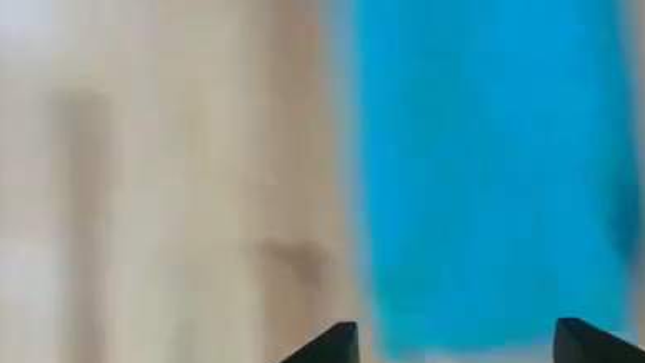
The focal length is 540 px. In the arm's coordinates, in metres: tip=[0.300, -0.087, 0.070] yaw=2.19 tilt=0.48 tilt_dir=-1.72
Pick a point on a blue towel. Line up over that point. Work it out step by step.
Blue towel: at (495, 160)
Going straight down, the gripper lands at: (518, 301)
Gap right in the picture ≈ -0.007 m
Gap up in the picture ≈ 0.048 m
Picture right, in the arm's axes = (cos(yaw), sin(yaw)) = (cos(2.19), sin(2.19)) = (-0.580, 0.814)
Picture up, in the arm's axes = (-sin(yaw), cos(yaw)) = (-0.814, -0.580)
Move = gap right × picture right + gap up × picture up = -0.007 × (-0.580, 0.814) + 0.048 × (-0.814, -0.580) = (-0.035, -0.034) m
Target = tip + move = (0.300, -0.087) + (-0.035, -0.034) = (0.265, -0.121) m
Length of the move = √((-0.035)² + (-0.034)²) = 0.049 m
Lined up to begin with (within 0.02 m)? 0.049 ≥ 0.02, so no
